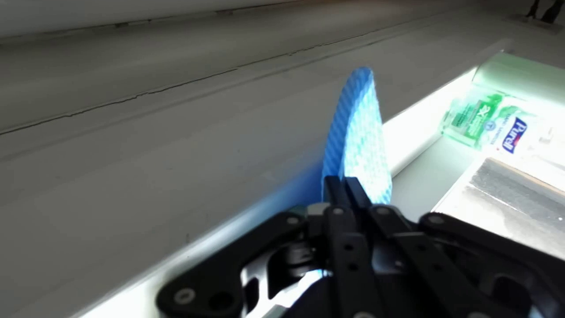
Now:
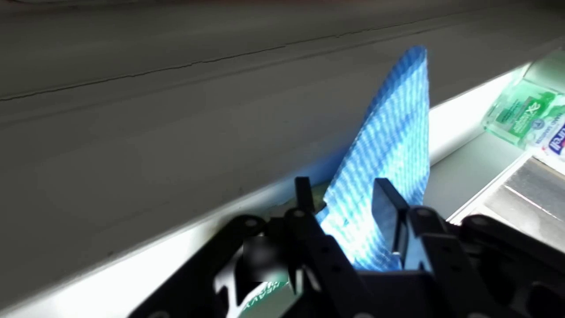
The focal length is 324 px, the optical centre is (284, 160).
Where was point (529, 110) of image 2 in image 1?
[480, 113]
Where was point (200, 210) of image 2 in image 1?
[142, 265]
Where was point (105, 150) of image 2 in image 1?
[35, 203]
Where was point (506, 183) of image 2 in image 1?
[469, 184]
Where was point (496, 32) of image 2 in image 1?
[443, 38]
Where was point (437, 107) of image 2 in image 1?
[391, 120]
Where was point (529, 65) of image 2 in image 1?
[475, 69]
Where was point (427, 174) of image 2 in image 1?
[389, 187]
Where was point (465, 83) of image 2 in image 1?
[417, 93]
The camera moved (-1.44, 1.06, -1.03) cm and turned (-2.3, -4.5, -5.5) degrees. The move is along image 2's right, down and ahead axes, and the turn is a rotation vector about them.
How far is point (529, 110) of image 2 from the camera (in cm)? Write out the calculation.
In image 1: (480, 113)
Lens distortion: small
Corrected for the turn = (480, 113) rotated by (2.3, 4.5, 5.5) degrees = (522, 118)
Shift in y = 118 - 110 = 8 px, too small to triangulate
Depth by eye: about 37.3 cm
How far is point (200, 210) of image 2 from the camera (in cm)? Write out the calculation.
In image 1: (142, 265)
Lens distortion: small
Corrected for the turn = (142, 265) rotated by (2.3, 4.5, 5.5) degrees = (164, 236)
Shift in x = 164 - 200 = -36 px
Pixels from centre = 164 - 284 = -120 px
Depth = (focal length * move right - pixels from centre * move ahead) / shift = (324 * (-1.44) - (-120) * (-1.03)) / (-36) = (-466.56 - 123.6) / (-36) = -590.16 / (-36) = 16.4 cm
